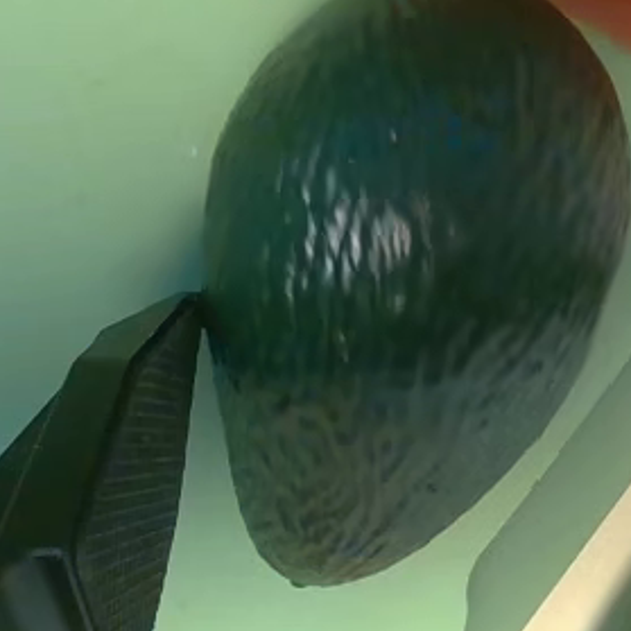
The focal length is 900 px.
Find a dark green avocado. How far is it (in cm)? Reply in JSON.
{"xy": [417, 227], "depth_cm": 10.7}
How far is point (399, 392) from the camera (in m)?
0.12
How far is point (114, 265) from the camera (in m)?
0.14
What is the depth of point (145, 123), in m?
0.14
